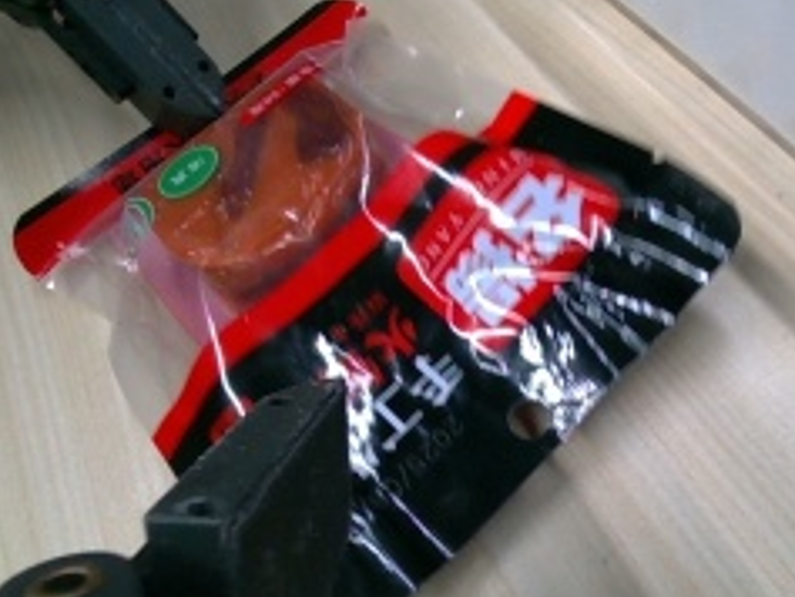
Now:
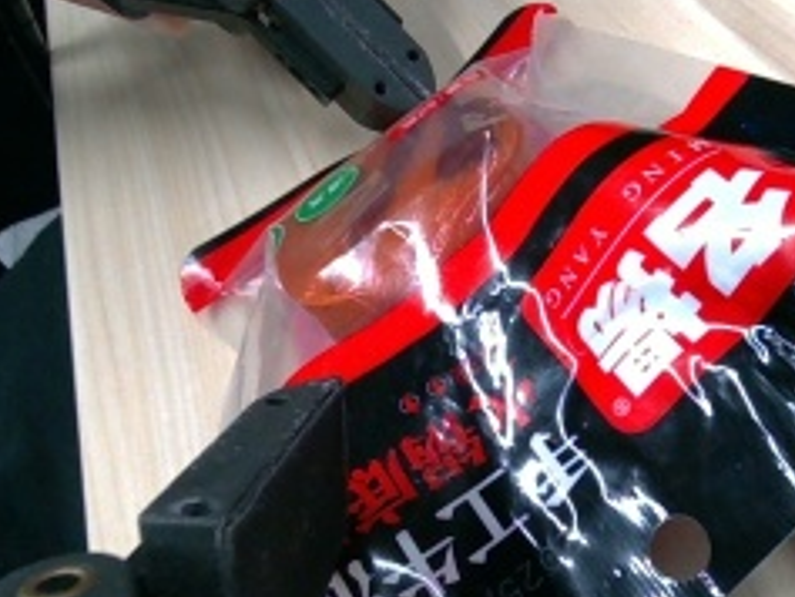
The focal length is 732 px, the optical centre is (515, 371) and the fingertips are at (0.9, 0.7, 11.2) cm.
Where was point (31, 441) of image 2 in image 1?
out of view
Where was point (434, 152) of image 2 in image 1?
[290, 138]
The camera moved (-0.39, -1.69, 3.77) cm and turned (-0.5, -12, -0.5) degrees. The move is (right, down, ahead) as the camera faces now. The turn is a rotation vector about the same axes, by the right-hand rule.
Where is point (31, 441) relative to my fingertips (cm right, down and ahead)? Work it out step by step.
Match in image 1: out of view, so can't triangulate
Depth by eye ≈ 24.5 cm
Right of the camera ≈ -16.4 cm
Down from the camera ≈ 2.3 cm
Offset = (right, down, depth) − fingertips = (-16.4, 2.3, 24.5) − (0.9, 0.7, 11.2) = (-17.3, 1.6, 13.3) cm
Is that point where the fingertips would close? no
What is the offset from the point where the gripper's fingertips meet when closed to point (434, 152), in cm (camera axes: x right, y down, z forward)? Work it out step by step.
Match in image 1: (290, 138)
Lens distortion: too large to triangulate
Depth by eye ≈ 12.3 cm
Right of the camera = (x − centre x) × depth ÷ focal length = (434 − 515) × 12.3 ÷ 732 = -1.4 cm
Down from the camera = (y − centre y) × depth ÷ focal length = (152 − 371) × 12.3 ÷ 732 = -3.7 cm
Offset = (right, down, depth) − fingertips = (-1.4, -3.7, 12.3) − (0.9, 0.7, 11.2) = (-2.3, -4.4, 1.1) cm
Is that point where the fingertips would close? no
